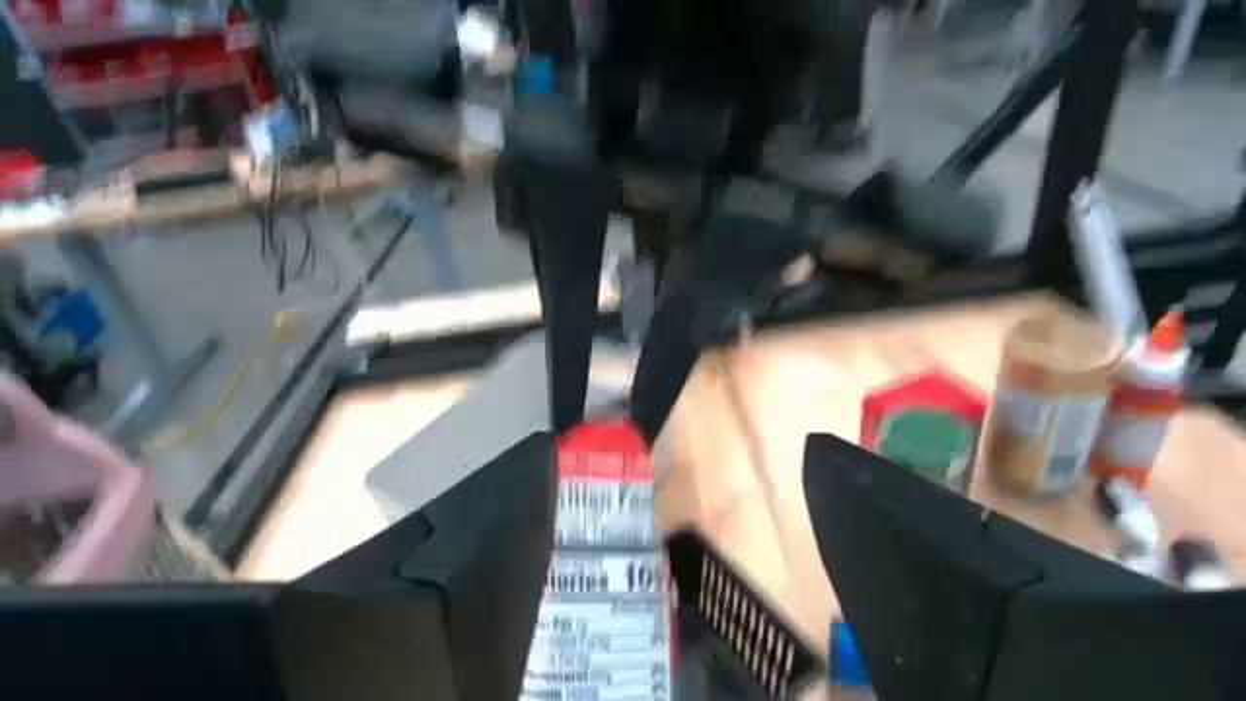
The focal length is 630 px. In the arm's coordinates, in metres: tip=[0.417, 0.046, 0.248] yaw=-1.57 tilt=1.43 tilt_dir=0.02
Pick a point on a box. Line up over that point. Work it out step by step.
Box: at (608, 565)
Where the gripper would land: below the picture
Offset right in the picture ≈ -0.020 m
Offset up in the picture ≈ 0.013 m
Picture right, in the arm's axes = (cos(yaw), sin(yaw)) = (cos(-1.57), sin(-1.57)) = (0.001, -1.000)
Picture up, in the arm's axes = (-sin(yaw), cos(yaw)) = (1.000, 0.001)
Move = offset right · picture right + offset up · picture up = -0.020 · (0.001, -1.000) + 0.013 · (1.000, 0.001) = (0.013, 0.020) m
Target = tip + move = (0.417, 0.046) + (0.013, 0.020) = (0.430, 0.066) m
Length of the move = √(0.013² + 0.020²) = 0.024 m
Lined up already (within 0.02 m)? 0.024 ≥ 0.02, so no
